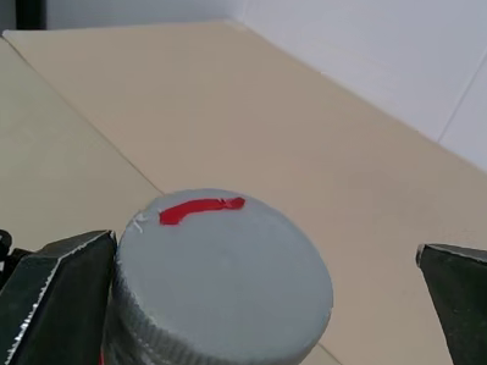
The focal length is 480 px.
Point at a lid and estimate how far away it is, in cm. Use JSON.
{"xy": [226, 291], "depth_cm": 8.4}
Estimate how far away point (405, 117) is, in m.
0.667
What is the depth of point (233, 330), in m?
0.081
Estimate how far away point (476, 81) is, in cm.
59.0
